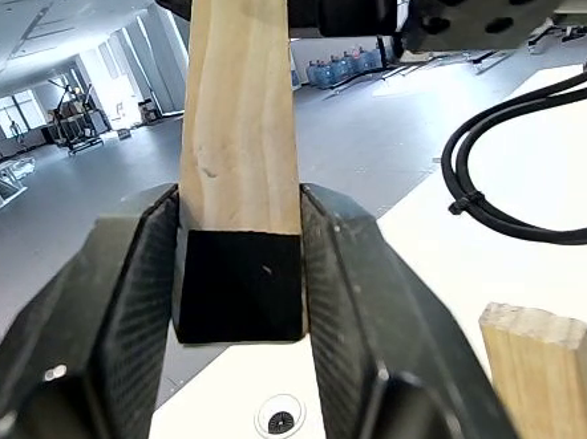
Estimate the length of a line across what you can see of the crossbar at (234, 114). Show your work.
Physical size ≈ 2.9 cm
Edge pixels: (185, 116), (294, 112)
Size in pixels = √((294 − 185)² + (116 − 112)²) = 109 px
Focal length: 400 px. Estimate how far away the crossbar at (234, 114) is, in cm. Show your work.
Depth = focal length × physical size ÷ size in pixels = 400 × 2.9 ÷ 109 = 10.6 cm
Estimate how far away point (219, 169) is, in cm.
10.0
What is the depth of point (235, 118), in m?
0.104
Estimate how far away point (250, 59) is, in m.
0.110
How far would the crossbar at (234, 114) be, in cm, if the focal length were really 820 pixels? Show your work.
Depth = focal length × physical size ÷ size in pixels = 820 × 2.9 ÷ 109 = 21.8 cm
